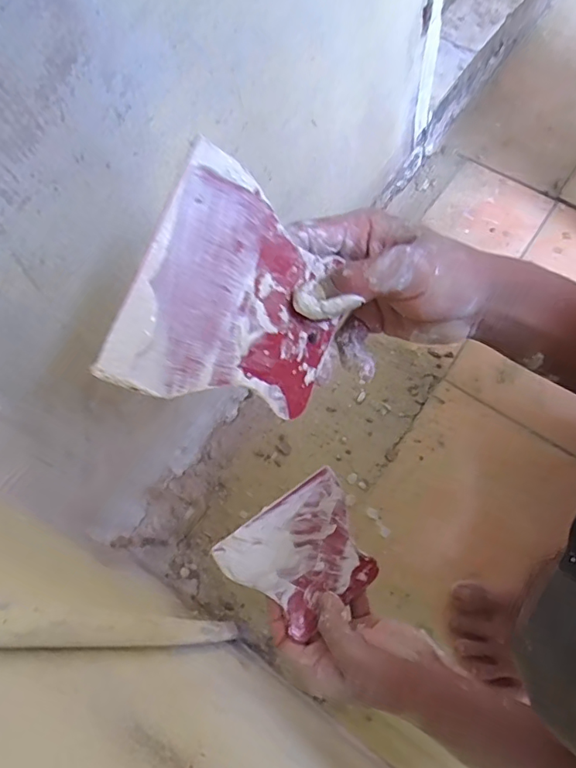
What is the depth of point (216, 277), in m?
0.265
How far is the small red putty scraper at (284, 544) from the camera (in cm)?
44.4
